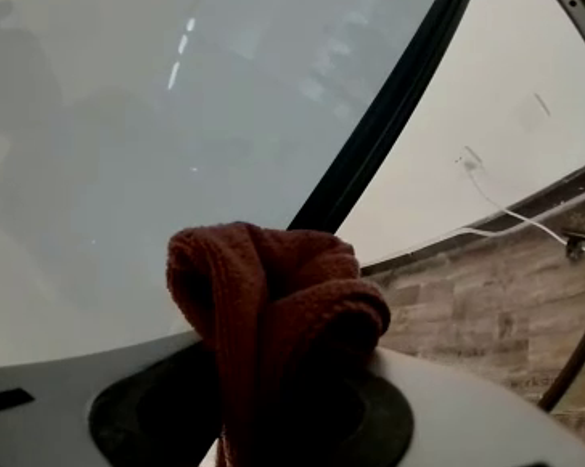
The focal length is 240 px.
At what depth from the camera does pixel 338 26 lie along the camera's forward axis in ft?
0.332

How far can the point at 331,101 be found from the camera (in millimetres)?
111

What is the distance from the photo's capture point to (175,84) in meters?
0.103

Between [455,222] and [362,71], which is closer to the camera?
[362,71]

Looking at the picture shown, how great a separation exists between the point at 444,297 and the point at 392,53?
1.047 meters

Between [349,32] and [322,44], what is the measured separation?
0.017m

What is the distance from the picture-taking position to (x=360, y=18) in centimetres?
10.1

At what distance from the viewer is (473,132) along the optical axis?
610 millimetres

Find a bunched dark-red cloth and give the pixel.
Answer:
[274,289]

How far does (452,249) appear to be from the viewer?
100.5cm

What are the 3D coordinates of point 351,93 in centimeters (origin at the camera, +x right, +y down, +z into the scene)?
(3.1, -6.9, 11.0)

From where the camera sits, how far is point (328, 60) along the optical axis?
10.5 cm

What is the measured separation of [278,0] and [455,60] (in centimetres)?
65.9

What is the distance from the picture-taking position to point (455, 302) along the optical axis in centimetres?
86.2

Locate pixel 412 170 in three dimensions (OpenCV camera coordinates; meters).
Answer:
(0.427, -0.212, 0.812)

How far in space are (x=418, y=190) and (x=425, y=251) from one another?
0.366m

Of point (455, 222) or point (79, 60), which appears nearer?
point (79, 60)

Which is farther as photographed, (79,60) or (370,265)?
(370,265)
